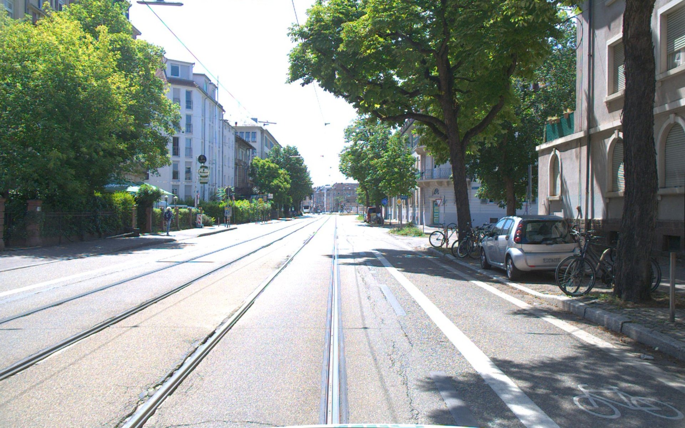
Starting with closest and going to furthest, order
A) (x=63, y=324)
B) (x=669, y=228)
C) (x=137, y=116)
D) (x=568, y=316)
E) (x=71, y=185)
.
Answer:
1. (x=63, y=324)
2. (x=568, y=316)
3. (x=669, y=228)
4. (x=71, y=185)
5. (x=137, y=116)

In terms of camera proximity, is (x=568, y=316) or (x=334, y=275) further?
(x=334, y=275)

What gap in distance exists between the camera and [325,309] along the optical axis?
8.65 m

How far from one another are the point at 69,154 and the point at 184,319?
1702 cm

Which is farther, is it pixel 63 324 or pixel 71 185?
pixel 71 185

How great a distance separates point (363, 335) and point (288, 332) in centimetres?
90

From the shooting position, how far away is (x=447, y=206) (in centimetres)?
5641

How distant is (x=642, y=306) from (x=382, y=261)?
887 centimetres

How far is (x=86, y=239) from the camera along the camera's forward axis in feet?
80.2

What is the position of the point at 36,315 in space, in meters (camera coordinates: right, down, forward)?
(-4.24, 1.36, 7.84)

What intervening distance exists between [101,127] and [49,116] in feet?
6.84

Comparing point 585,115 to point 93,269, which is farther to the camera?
point 585,115

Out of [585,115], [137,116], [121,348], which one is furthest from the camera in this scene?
[137,116]

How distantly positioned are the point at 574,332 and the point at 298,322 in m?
3.56

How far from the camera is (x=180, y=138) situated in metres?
67.9

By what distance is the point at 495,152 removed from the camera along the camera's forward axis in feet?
118

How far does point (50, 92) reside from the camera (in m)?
22.6

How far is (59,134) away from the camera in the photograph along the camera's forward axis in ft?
74.1

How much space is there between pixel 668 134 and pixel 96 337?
15.3m

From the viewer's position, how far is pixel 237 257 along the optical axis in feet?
58.7

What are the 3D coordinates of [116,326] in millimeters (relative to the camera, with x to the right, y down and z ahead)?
(-2903, 1386, 7220)

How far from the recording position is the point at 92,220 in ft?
87.9

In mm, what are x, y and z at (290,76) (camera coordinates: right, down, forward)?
(-2341, -5142, 23252)
